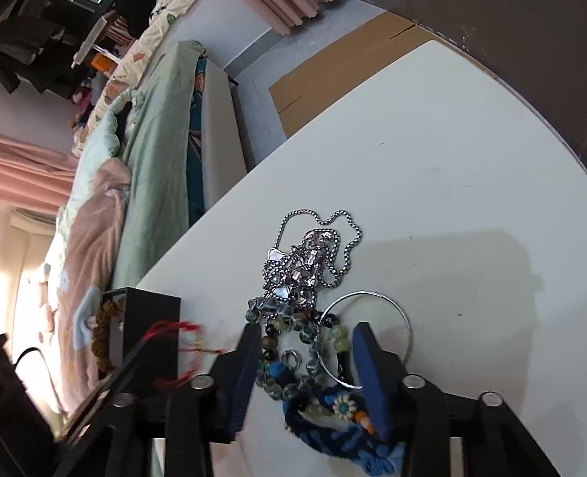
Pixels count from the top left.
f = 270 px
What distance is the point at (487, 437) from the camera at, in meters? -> 0.041
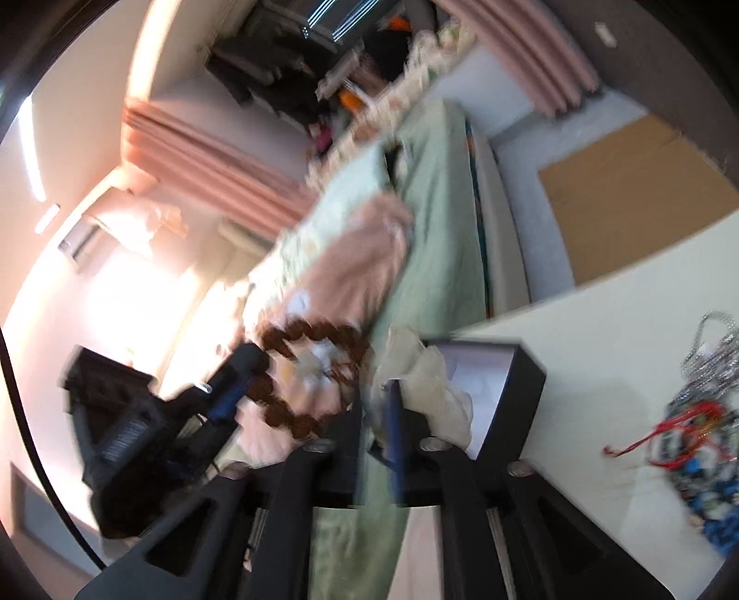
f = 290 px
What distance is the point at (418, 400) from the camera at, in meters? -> 0.112
